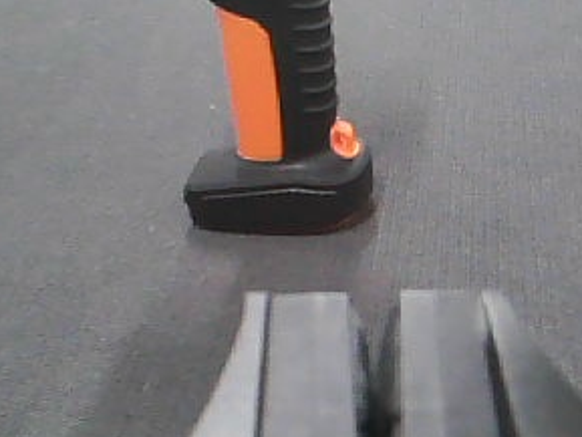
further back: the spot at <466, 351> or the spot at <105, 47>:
The spot at <105, 47>
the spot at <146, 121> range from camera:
52.8 centimetres
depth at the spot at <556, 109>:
48.5 centimetres
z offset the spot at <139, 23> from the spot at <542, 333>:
31.9 centimetres
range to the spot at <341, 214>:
40.8 centimetres
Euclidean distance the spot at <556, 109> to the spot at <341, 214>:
14.5 centimetres
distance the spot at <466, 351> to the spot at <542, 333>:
25.1 centimetres
